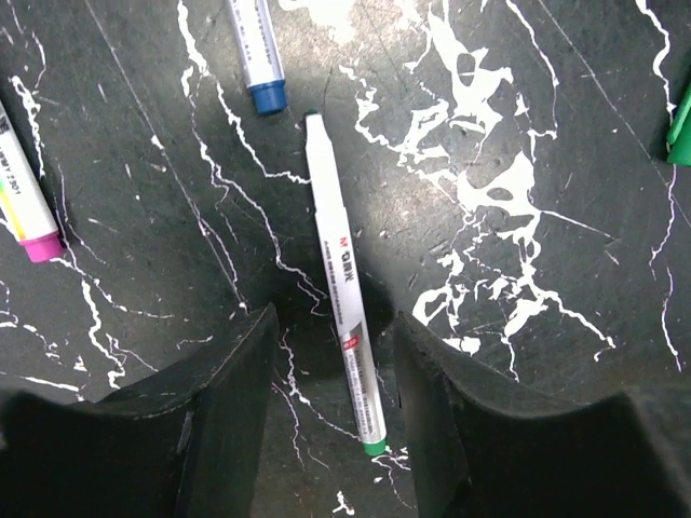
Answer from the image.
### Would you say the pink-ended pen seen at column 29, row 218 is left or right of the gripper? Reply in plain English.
Aligning the TCP with the pink-ended pen seen at column 29, row 218 requires a shift to the left.

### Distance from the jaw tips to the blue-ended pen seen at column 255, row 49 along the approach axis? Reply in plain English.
The approach depth from the fingertips to the blue-ended pen seen at column 255, row 49 is about 0.034 m.

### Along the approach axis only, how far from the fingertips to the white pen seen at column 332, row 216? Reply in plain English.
Measured along the approach axis, the fingertips are short of the white pen seen at column 332, row 216 by 0.015 m.

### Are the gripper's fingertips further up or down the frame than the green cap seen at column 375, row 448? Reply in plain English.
The gripper's fingertips are further up in the frame.

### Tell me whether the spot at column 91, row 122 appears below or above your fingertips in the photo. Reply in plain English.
In the photo, the spot at column 91, row 122 is above the fingertips.

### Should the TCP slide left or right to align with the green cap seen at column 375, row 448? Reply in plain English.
The lateral correction needed for the green cap seen at column 375, row 448 is to the right.

